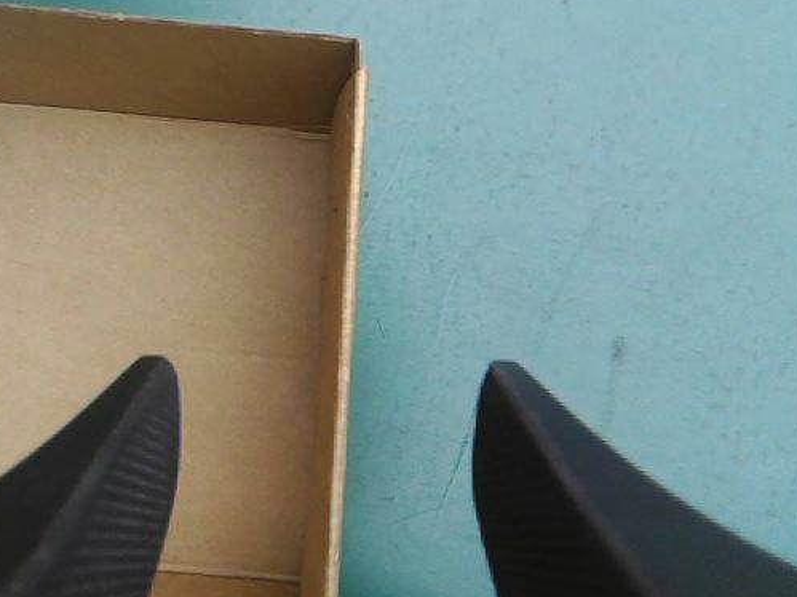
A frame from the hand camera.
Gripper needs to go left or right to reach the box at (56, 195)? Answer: left
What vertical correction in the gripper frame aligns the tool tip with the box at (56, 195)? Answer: down: 1.2 inches
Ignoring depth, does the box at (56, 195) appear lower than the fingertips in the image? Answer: no
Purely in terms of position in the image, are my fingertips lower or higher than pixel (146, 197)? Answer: lower
